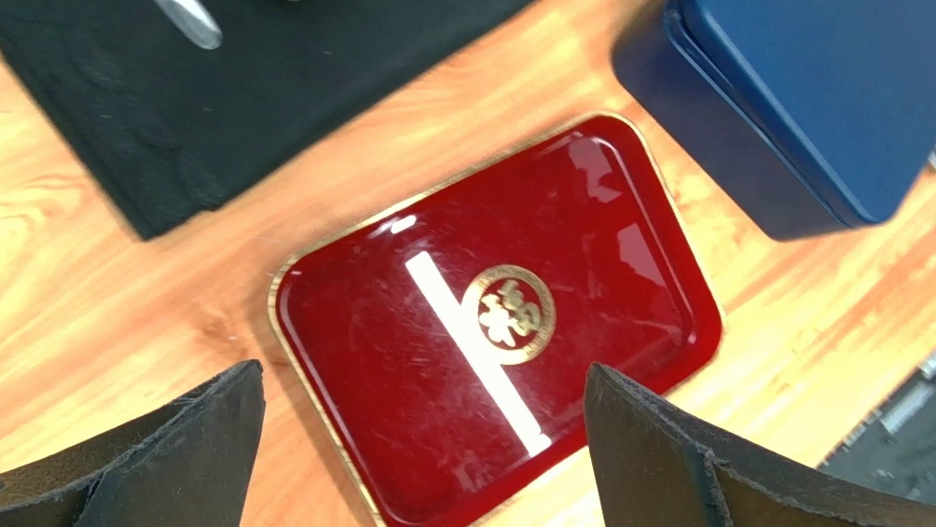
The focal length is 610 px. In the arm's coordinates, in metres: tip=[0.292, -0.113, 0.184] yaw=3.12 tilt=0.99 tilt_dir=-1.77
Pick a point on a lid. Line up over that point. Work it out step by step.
Lid: at (523, 275)
Where the gripper would land: (339, 369)
Offset right in the image ≈ 0.105 m
Offset up in the image ≈ 0.054 m
Image right, in the arm's axes = (cos(yaw), sin(yaw)) = (cos(3.12), sin(3.12)) = (-1.000, 0.022)
Image up, in the arm's axes = (-sin(yaw), cos(yaw)) = (-0.022, -1.000)
Move = offset right × image right + offset up × image up = 0.105 × (-1.000, 0.022) + 0.054 × (-0.022, -1.000) = (-0.106, -0.052) m
Goal = tip + move = (0.292, -0.113) + (-0.106, -0.052) = (0.186, -0.165) m
Length of the move = √((-0.106)² + (-0.052)²) = 0.118 m
Lined up to begin with (within 0.02 m)? 0.118 ≥ 0.02, so no
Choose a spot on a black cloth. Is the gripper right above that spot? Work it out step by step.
Black cloth: at (183, 118)
Where the gripper would land: (339, 369)
Offset right in the image ≈ -0.081 m
Offset up in the image ≈ 0.122 m
Image right, in the arm's axes = (cos(yaw), sin(yaw)) = (cos(3.12), sin(3.12)) = (-1.000, 0.022)
Image up, in the arm's axes = (-sin(yaw), cos(yaw)) = (-0.022, -1.000)
Move = offset right × image right + offset up × image up = -0.081 × (-1.000, 0.022) + 0.122 × (-0.022, -1.000) = (0.078, -0.124) m
Goal = tip + move = (0.292, -0.113) + (0.078, -0.124) = (0.370, -0.237) m
Length of the move = √(0.078² + (-0.124)²) = 0.146 m
Lined up (within 0.02 m)? 0.146 ≥ 0.02, so no
